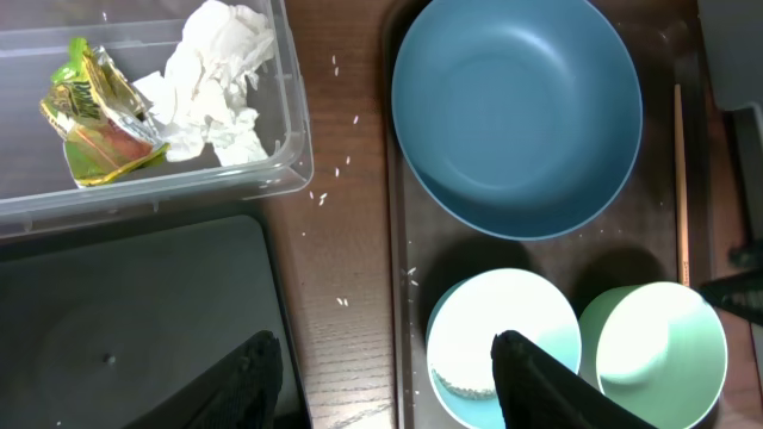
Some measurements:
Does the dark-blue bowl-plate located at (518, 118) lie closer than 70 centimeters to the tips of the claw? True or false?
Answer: true
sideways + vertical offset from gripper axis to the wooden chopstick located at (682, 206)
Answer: right: 27.6 centimeters / down: 7.7 centimeters
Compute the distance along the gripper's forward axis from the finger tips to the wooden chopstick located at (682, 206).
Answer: approx. 25.2 centimeters
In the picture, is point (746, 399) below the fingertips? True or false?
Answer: true
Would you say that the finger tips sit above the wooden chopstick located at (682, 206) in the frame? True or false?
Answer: false
